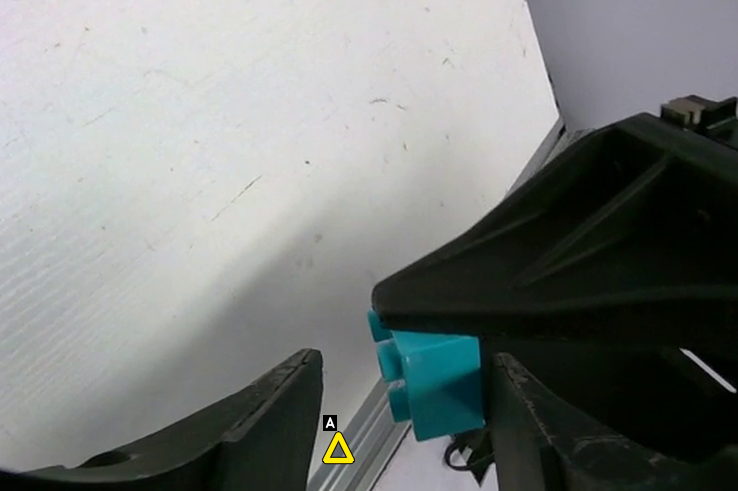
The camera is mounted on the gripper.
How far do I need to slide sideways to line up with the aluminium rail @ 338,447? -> left by 49 millimeters
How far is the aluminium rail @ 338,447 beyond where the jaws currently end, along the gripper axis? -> approx. 63 millimeters
